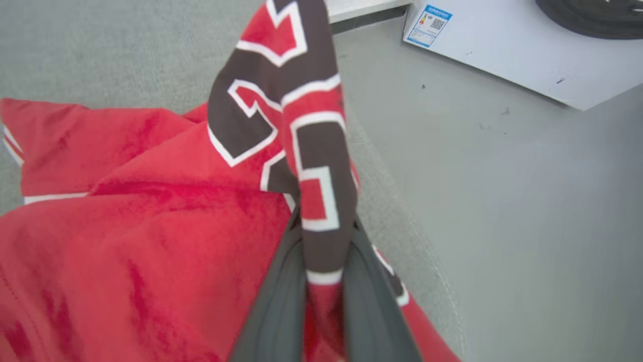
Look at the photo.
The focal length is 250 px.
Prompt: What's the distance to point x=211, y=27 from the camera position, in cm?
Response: approx. 21.3 centimeters

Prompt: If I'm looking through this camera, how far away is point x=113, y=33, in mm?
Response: approx. 191 millimeters

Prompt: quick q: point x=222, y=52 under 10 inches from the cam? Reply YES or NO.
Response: YES

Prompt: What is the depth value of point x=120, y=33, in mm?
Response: approx. 192 millimeters

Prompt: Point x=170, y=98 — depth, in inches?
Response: approx. 7.0 inches

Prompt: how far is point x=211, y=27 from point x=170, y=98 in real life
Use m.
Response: approx. 0.083 meters

